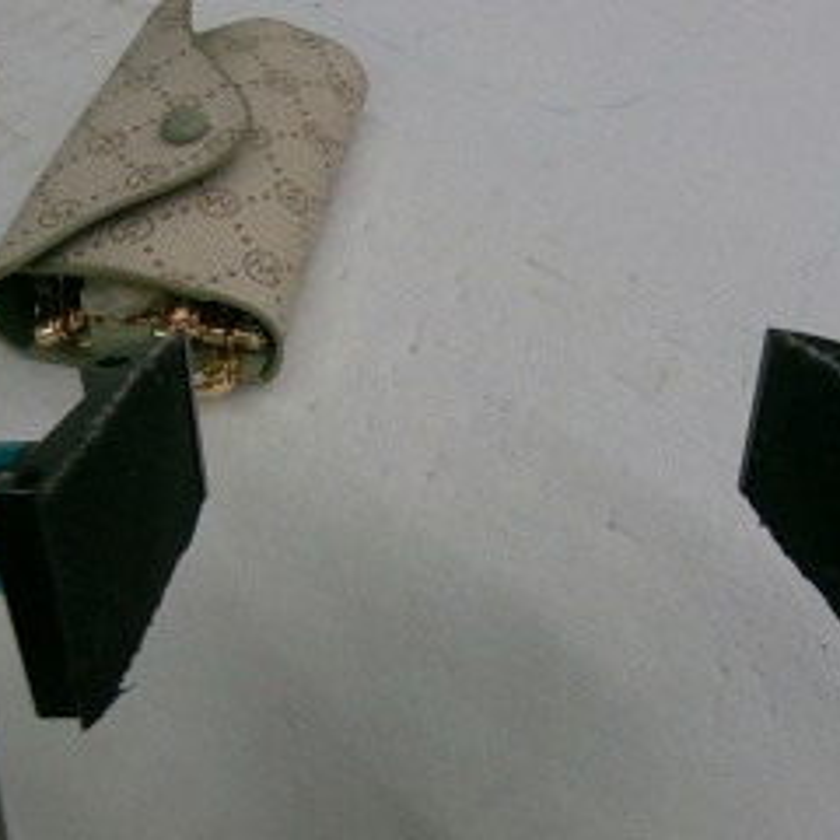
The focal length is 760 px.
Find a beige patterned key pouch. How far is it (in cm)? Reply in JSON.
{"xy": [159, 243], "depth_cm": 14.9}
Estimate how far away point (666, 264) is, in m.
0.198
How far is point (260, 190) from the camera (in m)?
0.164
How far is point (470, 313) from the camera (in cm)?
18.1
